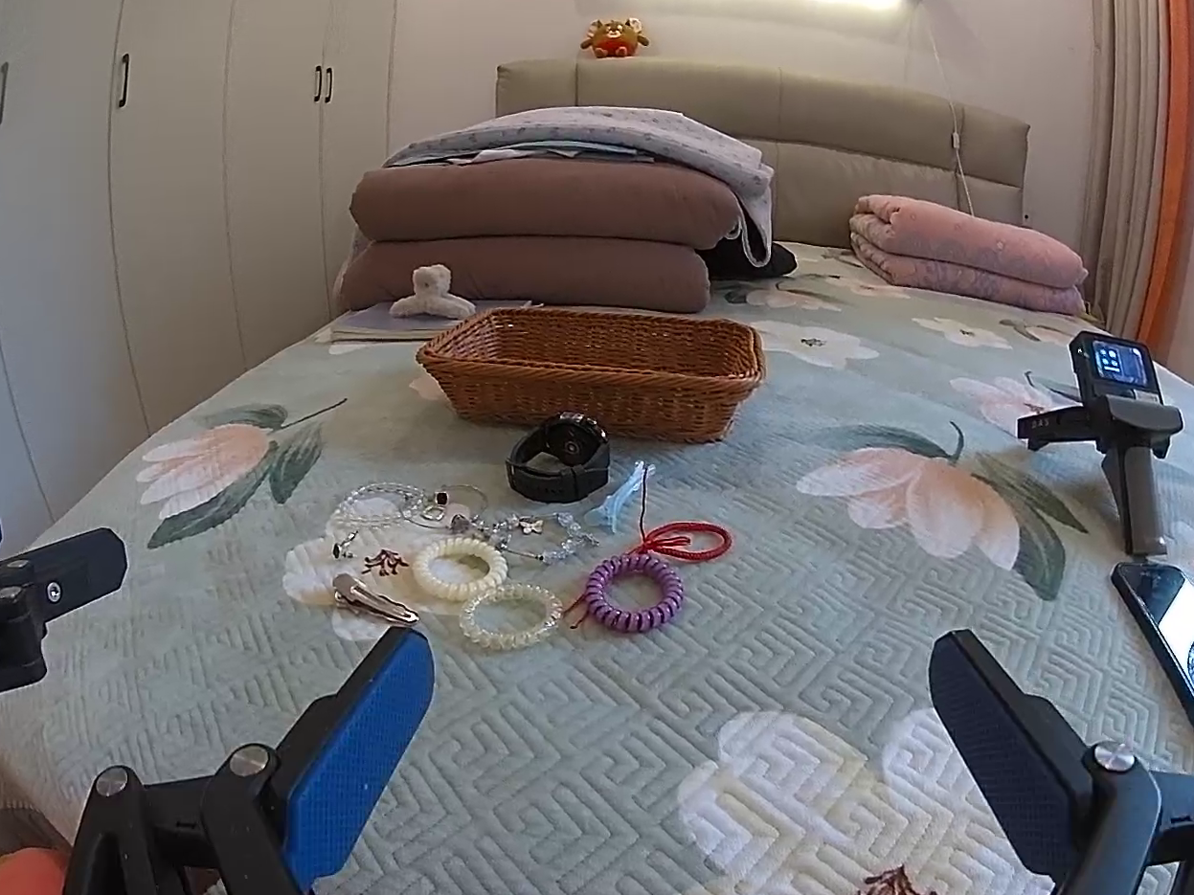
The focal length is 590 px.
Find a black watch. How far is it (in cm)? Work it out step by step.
Position in the image: (569, 436)
Endpoints: (507, 458), (609, 458)
Span in pixels = 609 - 507 = 102 px
Actual span ≈ 7.2 cm
Depth = focal length * actual span / span in pixels = 590 * 7.2 / 102 = 41.6 cm
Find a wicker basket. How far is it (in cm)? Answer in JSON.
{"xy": [653, 376], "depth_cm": 43.2}
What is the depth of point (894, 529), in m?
0.385
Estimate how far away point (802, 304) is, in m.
1.021
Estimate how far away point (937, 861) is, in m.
0.179
